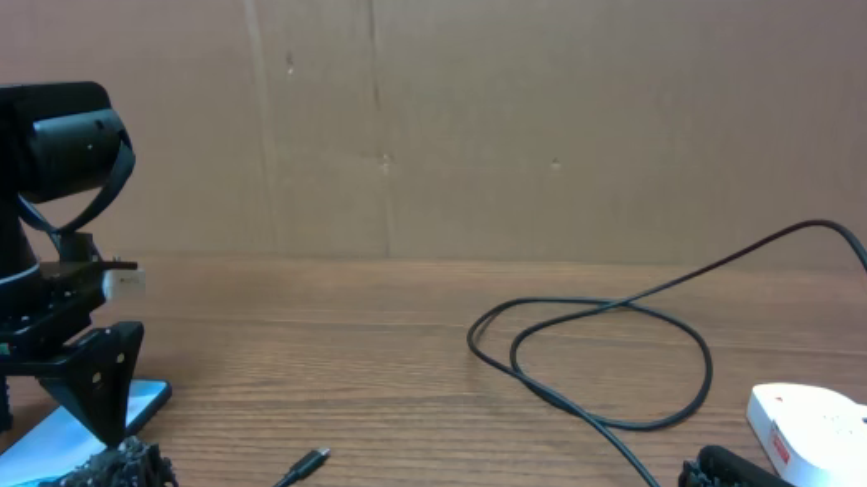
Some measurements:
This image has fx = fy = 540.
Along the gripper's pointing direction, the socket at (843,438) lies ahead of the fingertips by 5.7 in.
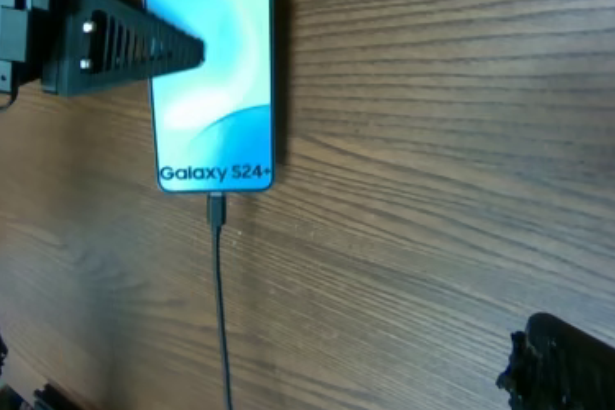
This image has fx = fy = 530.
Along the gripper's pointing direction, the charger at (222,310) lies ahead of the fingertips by 10.0 in.
